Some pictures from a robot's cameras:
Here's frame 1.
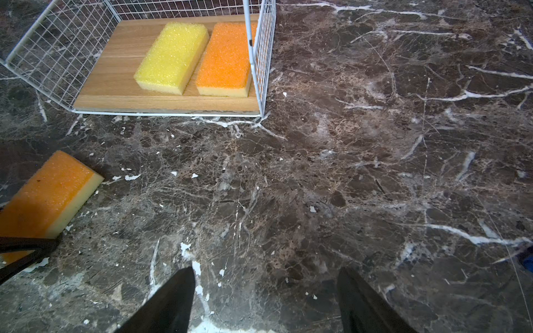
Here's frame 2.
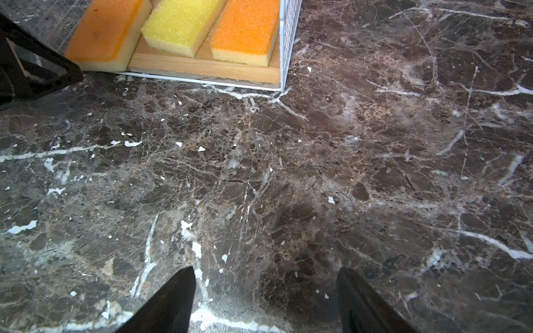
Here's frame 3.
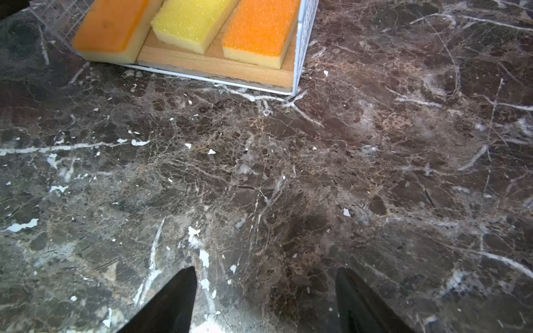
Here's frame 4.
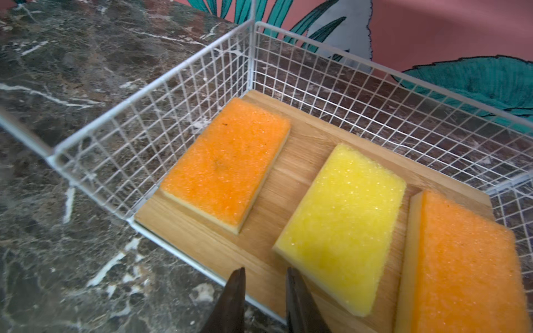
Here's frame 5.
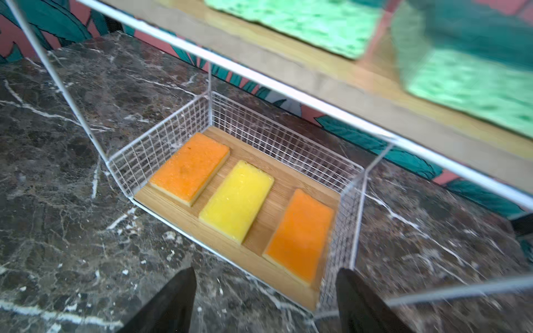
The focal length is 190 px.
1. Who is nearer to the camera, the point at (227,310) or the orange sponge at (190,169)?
point at (227,310)
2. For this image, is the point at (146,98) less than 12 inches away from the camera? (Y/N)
N.
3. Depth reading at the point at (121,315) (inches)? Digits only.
8.2
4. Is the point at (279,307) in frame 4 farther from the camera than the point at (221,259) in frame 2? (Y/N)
N.
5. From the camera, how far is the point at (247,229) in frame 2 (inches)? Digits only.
7.2
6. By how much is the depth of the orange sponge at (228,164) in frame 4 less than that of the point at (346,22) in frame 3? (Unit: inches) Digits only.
3.7
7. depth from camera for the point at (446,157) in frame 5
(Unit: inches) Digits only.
2.5
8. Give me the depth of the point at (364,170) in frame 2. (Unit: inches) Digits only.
7.6
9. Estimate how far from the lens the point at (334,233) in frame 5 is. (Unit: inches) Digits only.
12.0
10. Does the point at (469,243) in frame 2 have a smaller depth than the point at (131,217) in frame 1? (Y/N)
Y.
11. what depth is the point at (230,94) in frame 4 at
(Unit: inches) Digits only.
10.0
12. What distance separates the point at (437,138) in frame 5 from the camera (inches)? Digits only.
2.4
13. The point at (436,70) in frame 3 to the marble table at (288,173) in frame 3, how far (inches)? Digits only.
8.4
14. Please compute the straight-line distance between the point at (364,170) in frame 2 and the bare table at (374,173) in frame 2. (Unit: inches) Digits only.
0.4
